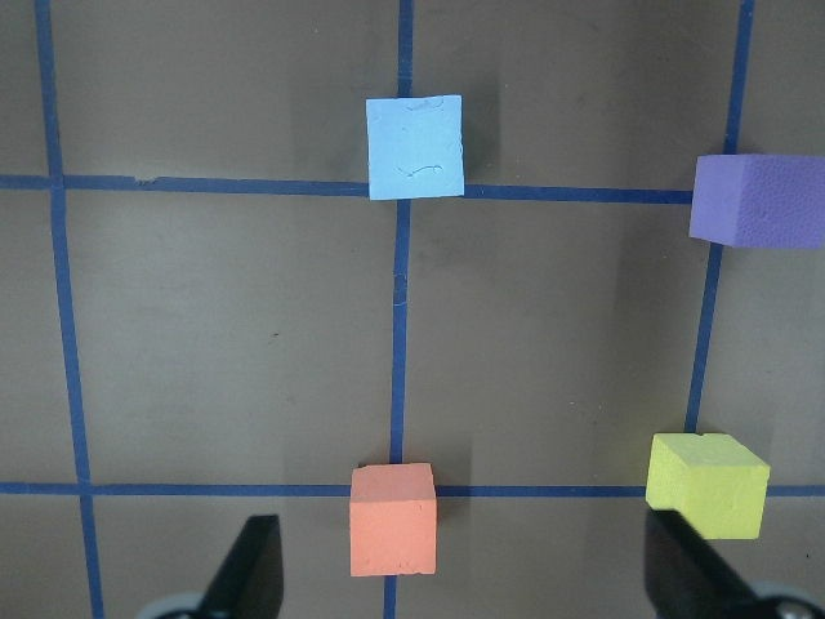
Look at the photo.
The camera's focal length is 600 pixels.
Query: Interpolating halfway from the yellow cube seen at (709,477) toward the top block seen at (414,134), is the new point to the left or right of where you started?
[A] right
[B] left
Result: [B] left
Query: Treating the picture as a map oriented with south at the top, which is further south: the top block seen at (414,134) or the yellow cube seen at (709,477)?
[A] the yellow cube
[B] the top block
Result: [B] the top block
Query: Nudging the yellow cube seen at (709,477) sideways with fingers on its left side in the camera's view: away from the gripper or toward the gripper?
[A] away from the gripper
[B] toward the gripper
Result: [A] away from the gripper
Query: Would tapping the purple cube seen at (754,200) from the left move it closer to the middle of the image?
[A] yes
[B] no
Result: [B] no
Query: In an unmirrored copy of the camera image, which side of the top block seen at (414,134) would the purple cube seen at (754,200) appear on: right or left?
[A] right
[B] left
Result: [A] right
